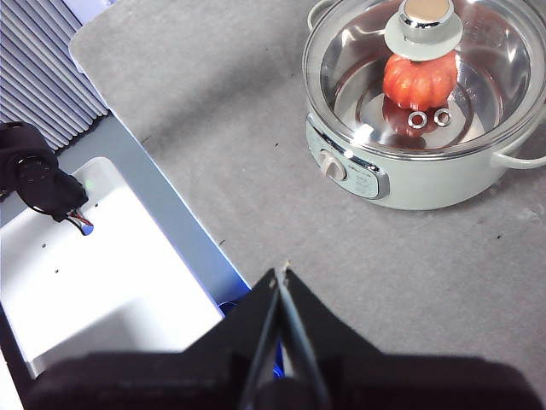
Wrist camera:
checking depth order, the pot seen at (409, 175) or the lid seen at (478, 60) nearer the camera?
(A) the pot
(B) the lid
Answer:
(A)
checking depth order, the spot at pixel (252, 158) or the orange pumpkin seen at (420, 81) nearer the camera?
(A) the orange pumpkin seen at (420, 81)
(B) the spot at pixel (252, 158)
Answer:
(A)
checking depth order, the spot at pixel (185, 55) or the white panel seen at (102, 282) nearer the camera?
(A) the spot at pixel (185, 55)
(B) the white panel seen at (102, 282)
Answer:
(B)
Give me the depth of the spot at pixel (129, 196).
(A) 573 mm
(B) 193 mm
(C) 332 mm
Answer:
(A)
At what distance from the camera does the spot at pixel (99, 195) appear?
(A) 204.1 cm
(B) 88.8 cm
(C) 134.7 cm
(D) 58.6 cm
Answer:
(D)
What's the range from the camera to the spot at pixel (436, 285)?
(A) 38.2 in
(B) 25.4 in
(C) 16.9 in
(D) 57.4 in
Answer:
(C)
